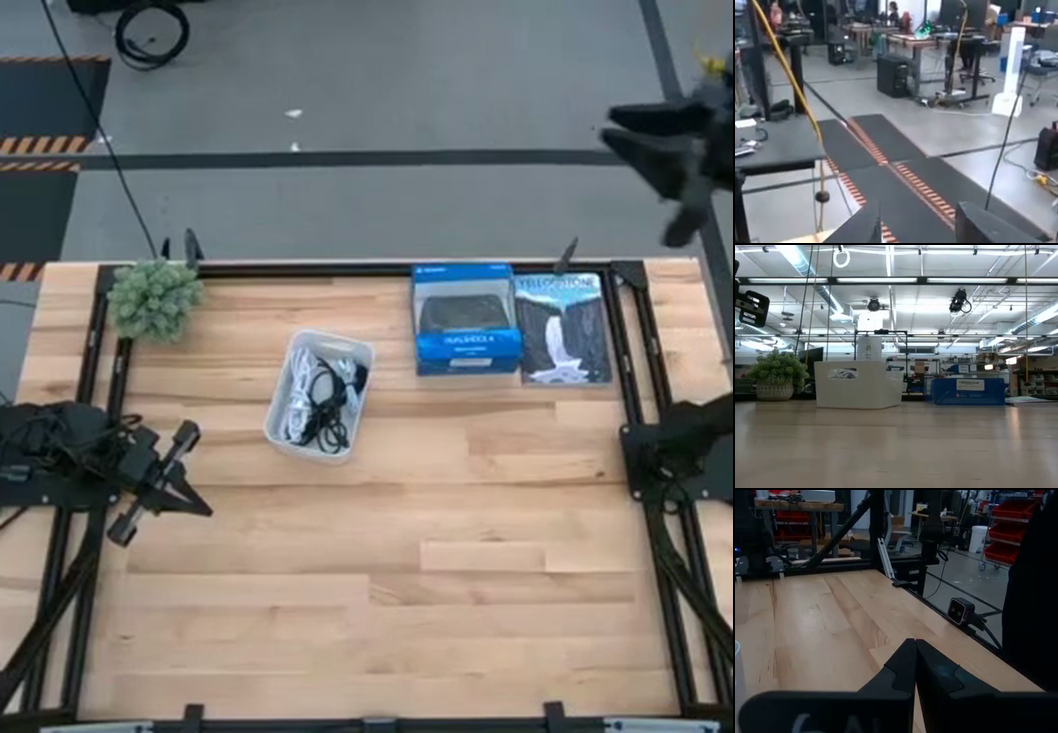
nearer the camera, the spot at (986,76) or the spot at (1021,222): The spot at (1021,222).
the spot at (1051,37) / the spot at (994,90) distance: 1.06m.
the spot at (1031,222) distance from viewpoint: 2.58m.
